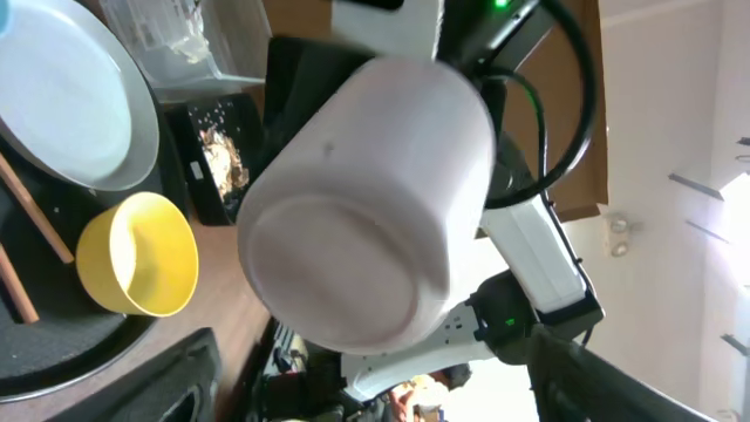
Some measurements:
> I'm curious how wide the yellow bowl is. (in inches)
4.5 inches
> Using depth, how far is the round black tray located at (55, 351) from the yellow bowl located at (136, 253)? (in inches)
4.7 inches
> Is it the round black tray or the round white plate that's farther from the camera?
the round white plate
